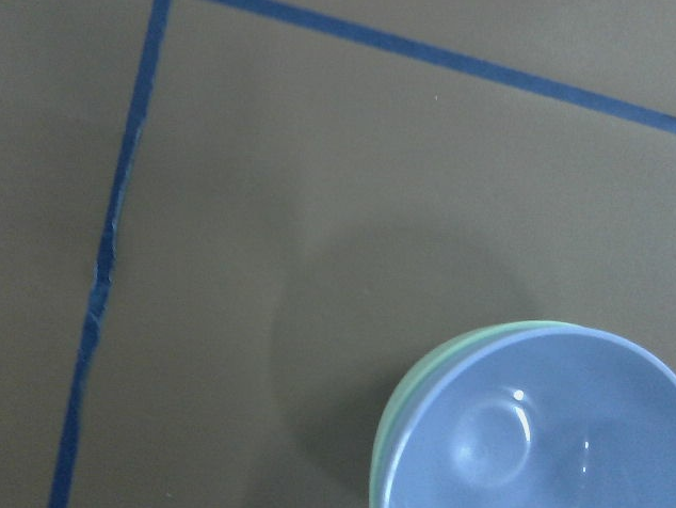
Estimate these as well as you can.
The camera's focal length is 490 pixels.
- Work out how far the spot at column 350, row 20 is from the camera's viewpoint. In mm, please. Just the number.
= 267
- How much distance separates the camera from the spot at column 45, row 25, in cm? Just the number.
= 25.4
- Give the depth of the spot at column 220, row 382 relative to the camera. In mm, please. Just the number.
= 260
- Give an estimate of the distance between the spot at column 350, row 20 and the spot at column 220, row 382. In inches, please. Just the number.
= 8.1
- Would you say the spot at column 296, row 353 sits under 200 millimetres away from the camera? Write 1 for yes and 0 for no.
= 0
